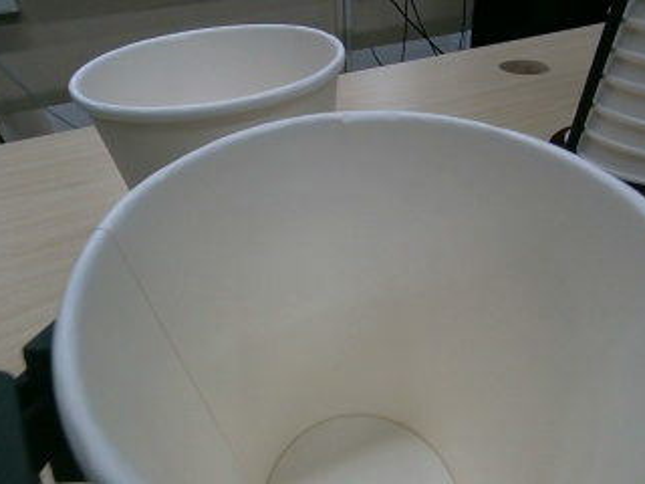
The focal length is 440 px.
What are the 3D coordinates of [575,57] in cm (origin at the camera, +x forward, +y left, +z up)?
(46.6, -27.0, 19.7)

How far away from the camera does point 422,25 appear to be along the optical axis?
1.68 meters

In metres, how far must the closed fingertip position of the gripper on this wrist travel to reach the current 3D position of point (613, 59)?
0.21

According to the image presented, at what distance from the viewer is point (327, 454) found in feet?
0.45

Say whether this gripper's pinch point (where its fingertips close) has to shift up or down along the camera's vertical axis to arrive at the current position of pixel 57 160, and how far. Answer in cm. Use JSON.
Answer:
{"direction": "up", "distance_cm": 7.1}

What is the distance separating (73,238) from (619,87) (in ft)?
1.03

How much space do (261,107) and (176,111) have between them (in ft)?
0.07

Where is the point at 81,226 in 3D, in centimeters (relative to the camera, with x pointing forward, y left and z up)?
(26.4, 14.7, 0.9)

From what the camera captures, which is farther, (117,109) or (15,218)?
(15,218)

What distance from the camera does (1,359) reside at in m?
0.19

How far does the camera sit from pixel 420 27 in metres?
1.67

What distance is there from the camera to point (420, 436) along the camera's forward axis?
13.9 centimetres

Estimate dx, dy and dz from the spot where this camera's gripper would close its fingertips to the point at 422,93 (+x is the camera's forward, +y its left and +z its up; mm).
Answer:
(296, -84, 146)

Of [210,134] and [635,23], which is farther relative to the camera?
[635,23]

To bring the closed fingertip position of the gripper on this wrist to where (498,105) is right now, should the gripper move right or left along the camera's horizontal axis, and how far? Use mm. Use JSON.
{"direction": "right", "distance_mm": 142}

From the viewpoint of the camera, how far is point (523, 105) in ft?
1.22

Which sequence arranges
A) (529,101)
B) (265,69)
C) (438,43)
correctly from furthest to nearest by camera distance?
1. (438,43)
2. (529,101)
3. (265,69)

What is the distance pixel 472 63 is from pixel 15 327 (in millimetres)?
470

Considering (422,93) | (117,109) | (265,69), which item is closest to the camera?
(117,109)

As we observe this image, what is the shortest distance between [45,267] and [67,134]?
0.650 ft

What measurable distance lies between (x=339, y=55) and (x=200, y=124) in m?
0.05

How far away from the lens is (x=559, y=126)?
0.34 meters

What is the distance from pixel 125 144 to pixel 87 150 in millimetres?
274

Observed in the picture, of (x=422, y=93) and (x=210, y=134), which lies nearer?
(x=210, y=134)

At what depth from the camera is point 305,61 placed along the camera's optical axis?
0.525 ft

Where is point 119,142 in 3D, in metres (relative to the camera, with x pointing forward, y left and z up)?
(0.120, 0.056, 0.028)

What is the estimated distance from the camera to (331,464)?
13.4 centimetres
